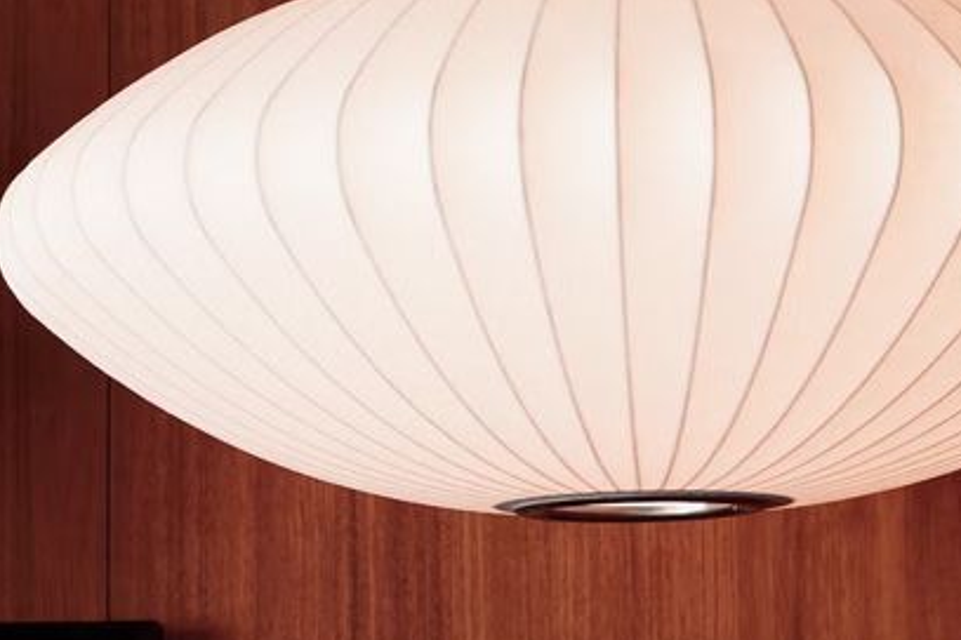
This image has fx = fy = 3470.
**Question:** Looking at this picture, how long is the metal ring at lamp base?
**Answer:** ~0.4 ft

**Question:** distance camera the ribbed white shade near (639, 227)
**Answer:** ~4.0 ft

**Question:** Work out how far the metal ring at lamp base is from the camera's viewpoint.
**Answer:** ~4.5 ft

